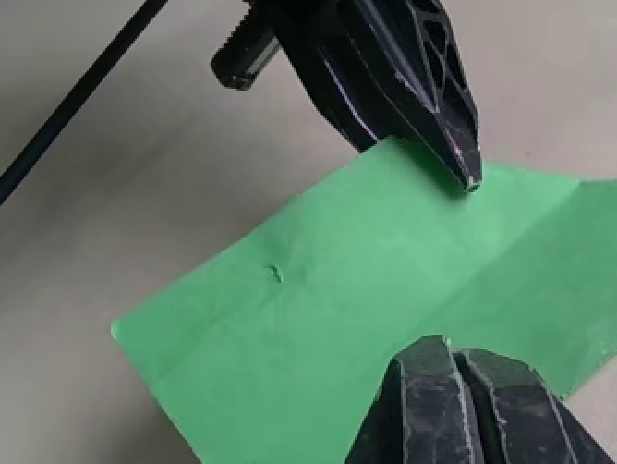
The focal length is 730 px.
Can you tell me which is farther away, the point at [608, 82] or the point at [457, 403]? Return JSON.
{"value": "point at [608, 82]"}
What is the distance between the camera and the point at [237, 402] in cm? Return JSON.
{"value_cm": 15.3}
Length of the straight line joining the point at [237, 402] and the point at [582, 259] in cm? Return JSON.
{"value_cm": 8.1}
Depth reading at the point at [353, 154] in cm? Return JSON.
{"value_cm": 23.4}
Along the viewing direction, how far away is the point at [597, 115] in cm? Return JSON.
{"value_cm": 20.4}
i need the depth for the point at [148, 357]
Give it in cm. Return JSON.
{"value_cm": 15.6}
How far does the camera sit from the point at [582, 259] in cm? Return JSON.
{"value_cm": 15.5}
